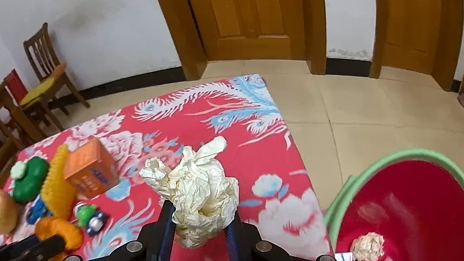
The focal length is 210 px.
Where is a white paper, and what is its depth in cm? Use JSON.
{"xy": [203, 196], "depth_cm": 10.2}
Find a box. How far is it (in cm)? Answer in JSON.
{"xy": [89, 167], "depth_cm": 19.5}
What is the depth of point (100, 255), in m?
0.169
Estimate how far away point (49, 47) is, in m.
1.234
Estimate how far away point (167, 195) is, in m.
0.109
